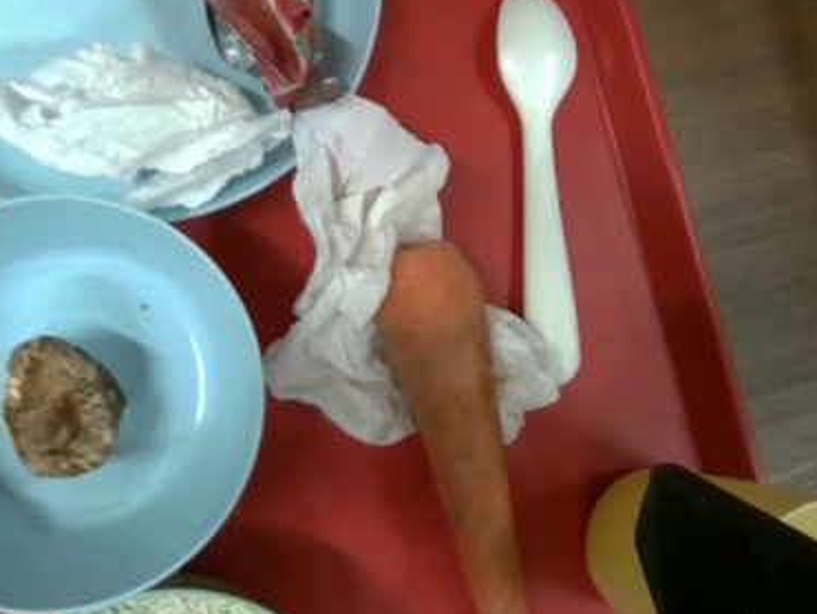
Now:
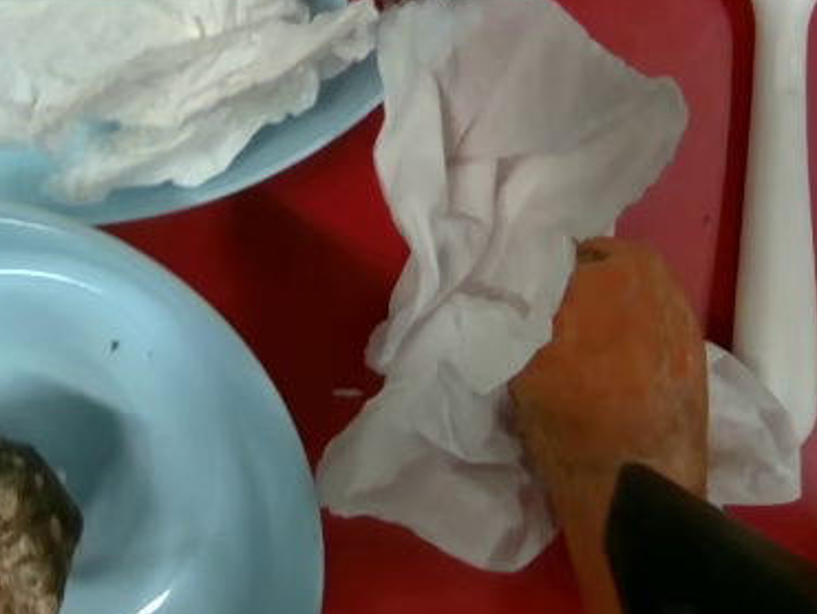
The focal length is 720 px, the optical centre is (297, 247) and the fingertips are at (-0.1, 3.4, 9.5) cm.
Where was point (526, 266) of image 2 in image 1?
[377, 248]
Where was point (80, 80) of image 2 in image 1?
[140, 147]
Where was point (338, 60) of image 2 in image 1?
[273, 140]
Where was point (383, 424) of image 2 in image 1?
[303, 340]
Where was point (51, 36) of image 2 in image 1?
[127, 125]
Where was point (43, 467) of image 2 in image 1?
[104, 367]
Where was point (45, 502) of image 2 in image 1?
[108, 379]
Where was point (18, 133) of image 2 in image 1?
[110, 172]
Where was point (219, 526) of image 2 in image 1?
[204, 416]
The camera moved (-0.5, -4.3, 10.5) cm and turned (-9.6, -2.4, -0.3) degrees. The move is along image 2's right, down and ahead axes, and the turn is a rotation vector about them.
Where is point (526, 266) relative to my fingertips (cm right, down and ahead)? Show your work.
Match in image 1: (377, 248)
Lens distortion: small
Corrected for the turn = (377, 248) rotated by (9.6, 2.4, 0.3) degrees = (409, 126)
Parallax in y = 126 - 266 = -140 px
Pixels from centre = 126 - 247 = -121 px
Depth = (focal length · move down - pixels from centre · move ahead) / parallax = (720 · (-4.3) - (-121) · 10.5) / (-140) = (-3096 - (-1270.5)) / (-140) = -1825.5 / (-140) = 13.0 cm
Right of the camera = (x - centre x) · depth / focal length = (526 - 297) · 13.0 / 720 = 4.1 cm
Down from the camera = (y - centre y) · depth / focal length = (266 - 247) · 13.0 / 720 = 0.3 cm
Offset = (right, down, depth) - fingertips = (4.1, 0.3, 13.0) - (-0.1, 3.4, 9.5) = (4.2, -3.1, 3.5) cm
Between the fingers? no
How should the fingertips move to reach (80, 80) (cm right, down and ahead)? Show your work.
Match in image 1: (140, 147)
Lens distortion: small
Corrected for the turn = (140, 147) rotated by (9.6, 2.4, 0.3) degrees = (167, 20)
Parallax in x = 167 - 80 = 87 px
Pixels from centre = 167 - 297 = -130 px
Depth = (focal length · move right - pixels from centre · move ahead) / parallax = (720 · (-0.5) - (-130) · 10.5) / 87 = (-360 - (-1365)) / 87 = 1005 / 87 = 11.6 cm
Right of the camera = (x - centre x) · depth / focal length = (80 - 297) · 11.6 / 720 = -3.5 cm
Down from the camera = (y - centre y) · depth / focal length = (80 - 247) · 11.6 / 720 = -2.7 cm
Offset = (right, down, depth) - fingertips = (-3.5, -2.7, 11.6) - (-0.1, 3.4, 9.5) = (-3.4, -6.1, 2.1) cm
Between the fingers? no
